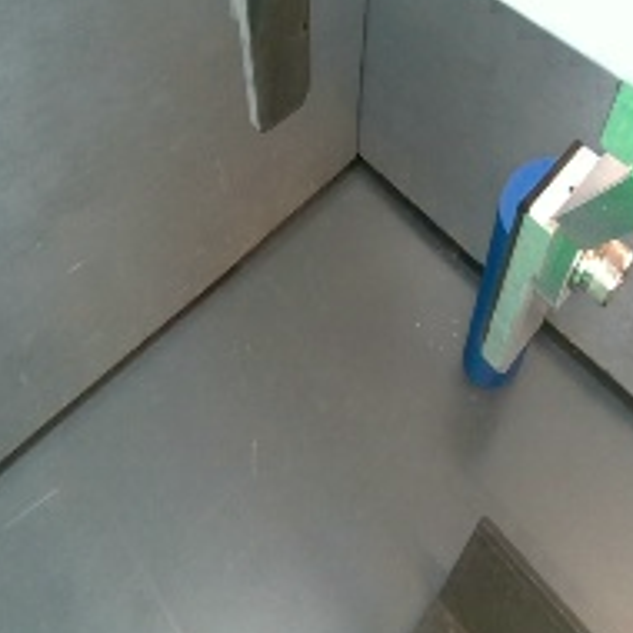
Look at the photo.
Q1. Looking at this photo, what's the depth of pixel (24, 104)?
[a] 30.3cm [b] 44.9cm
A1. [a] 30.3cm

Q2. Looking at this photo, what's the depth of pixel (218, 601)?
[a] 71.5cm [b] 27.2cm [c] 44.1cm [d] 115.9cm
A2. [b] 27.2cm

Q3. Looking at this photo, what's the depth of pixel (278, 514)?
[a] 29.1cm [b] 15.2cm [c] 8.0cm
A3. [a] 29.1cm

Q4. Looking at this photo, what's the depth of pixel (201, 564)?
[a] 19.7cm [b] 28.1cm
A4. [b] 28.1cm

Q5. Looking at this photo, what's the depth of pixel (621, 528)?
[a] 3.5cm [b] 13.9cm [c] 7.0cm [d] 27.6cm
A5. [d] 27.6cm

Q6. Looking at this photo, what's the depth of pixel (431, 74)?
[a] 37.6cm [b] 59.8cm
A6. [a] 37.6cm

